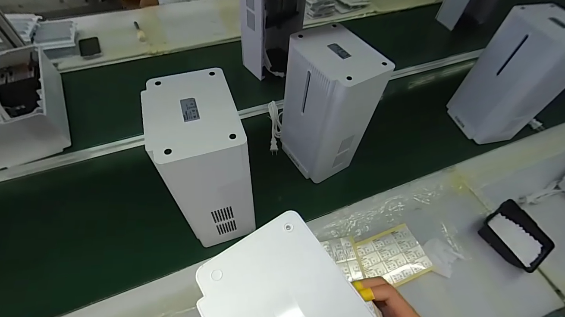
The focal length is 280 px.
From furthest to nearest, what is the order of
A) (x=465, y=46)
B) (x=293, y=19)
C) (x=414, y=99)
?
(x=465, y=46)
(x=414, y=99)
(x=293, y=19)

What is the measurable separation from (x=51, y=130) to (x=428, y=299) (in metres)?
1.03

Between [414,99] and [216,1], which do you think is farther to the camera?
[216,1]

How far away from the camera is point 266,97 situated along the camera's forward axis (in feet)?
3.45

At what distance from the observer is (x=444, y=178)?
2.608 feet

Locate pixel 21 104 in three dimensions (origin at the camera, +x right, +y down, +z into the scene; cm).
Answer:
(-77.6, -16.1, 82.1)

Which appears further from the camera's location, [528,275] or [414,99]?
[414,99]

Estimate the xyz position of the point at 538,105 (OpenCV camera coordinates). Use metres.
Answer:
(0.735, -0.152, 0.794)

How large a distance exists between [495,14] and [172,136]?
1555 millimetres

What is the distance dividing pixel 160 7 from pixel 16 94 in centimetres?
76.7

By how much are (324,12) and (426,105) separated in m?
0.62

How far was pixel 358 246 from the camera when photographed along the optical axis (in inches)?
26.76

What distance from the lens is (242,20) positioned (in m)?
0.93

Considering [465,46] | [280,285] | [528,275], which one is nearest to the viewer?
[280,285]

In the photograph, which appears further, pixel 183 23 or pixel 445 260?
pixel 183 23

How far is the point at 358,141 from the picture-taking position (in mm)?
733

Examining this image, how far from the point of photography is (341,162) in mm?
757

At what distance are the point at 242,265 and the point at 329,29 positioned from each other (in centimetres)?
52.5

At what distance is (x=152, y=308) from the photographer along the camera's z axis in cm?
56.2

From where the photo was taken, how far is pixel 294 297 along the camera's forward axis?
28.5 cm

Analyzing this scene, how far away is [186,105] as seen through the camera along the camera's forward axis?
1.483 feet

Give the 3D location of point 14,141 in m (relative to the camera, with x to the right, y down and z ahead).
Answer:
(-0.692, -0.044, 0.713)

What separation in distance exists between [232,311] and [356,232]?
47.8 centimetres
